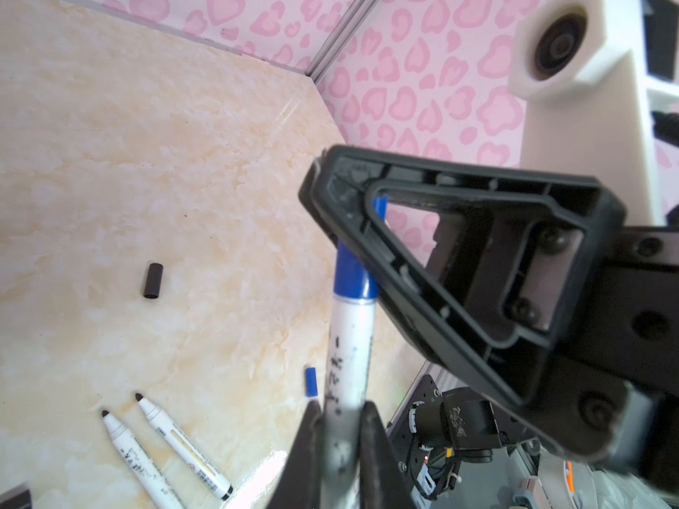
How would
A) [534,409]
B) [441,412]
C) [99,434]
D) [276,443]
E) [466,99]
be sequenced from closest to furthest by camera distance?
[534,409], [99,434], [276,443], [441,412], [466,99]

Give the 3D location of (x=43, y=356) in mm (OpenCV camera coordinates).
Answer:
(-245, 79, 235)

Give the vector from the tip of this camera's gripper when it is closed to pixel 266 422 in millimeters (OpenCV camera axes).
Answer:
(-84, 134, 241)

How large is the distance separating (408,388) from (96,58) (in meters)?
0.669

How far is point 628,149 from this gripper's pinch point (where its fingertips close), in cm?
12.9

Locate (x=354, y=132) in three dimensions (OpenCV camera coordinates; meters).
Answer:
(0.041, -0.316, 0.787)

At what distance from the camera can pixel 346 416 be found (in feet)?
0.279

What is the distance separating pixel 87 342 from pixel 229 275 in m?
0.153

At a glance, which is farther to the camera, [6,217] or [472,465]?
[472,465]

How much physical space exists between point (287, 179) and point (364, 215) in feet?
1.572

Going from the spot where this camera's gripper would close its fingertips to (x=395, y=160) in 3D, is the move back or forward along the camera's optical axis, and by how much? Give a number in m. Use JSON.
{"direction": "back", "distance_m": 0.017}

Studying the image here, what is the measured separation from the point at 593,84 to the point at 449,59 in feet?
2.084

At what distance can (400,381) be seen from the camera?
0.523 meters

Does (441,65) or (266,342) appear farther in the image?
(441,65)

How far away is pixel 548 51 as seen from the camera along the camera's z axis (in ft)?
0.371

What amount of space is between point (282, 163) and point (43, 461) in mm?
460

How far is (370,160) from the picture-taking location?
0.250ft

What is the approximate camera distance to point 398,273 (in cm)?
7.9

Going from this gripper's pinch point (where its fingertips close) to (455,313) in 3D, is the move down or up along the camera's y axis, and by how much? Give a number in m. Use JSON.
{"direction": "up", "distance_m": 0.035}

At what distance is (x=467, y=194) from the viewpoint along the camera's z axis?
0.268 ft

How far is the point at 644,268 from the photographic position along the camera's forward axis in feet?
0.258

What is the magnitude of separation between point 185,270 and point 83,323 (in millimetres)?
103

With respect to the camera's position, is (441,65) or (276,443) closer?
(276,443)

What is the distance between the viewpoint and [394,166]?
0.078 m

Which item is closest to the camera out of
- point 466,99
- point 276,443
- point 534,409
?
point 534,409

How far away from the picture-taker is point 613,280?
80 mm

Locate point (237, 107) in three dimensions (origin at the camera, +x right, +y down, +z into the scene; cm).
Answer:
(-18.6, -24.8, 51.6)
